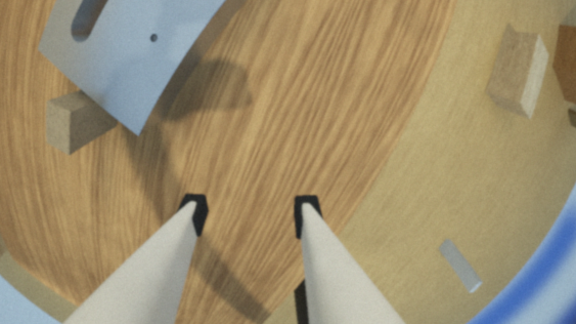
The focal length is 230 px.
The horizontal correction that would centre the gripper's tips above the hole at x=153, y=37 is 10.8 cm.
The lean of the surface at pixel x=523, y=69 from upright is 0 deg.
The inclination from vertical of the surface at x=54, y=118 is 90 deg.
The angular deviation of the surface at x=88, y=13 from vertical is 0 deg.
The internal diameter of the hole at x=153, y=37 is 0.6 cm.
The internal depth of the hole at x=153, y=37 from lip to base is 0.5 cm.
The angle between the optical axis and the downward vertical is 26 deg.
